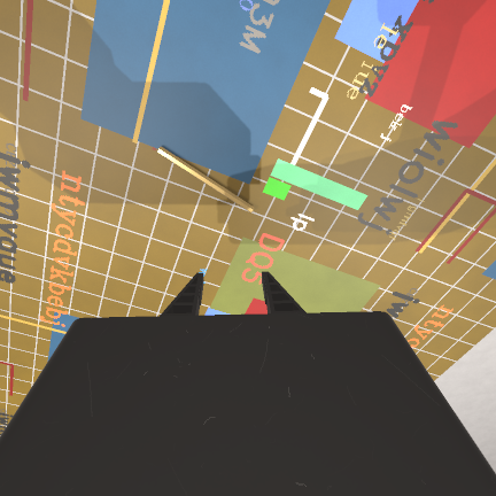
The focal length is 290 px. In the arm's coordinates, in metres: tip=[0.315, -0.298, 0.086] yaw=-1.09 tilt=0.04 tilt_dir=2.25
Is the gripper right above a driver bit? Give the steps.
Driver bit: at (204, 179)
Going straight down, the gripper lands at: (234, 226)
Error right in the picture ≈ -0.019 m
Error up in the picture ≈ 0.038 m
Picture right, in the arm's axes = (cos(yaw), sin(yaw)) = (cos(-1.09), sin(-1.09)) = (0.462, -0.887)
Picture up, in the arm's axes = (-sin(yaw), cos(yaw)) = (0.887, 0.462)
Move = error right × picture right + error up × picture up = -0.019 × (0.462, -0.887) + 0.038 × (0.887, 0.462) = (0.025, 0.034) m
New position = tip + move = (0.315, -0.298) + (0.025, 0.034) = (0.340, -0.264) m
Length of the move = √(0.025² + 0.034²) = 0.042 m
Lined up (within 0.02 m)? 0.042 ≥ 0.02, so no
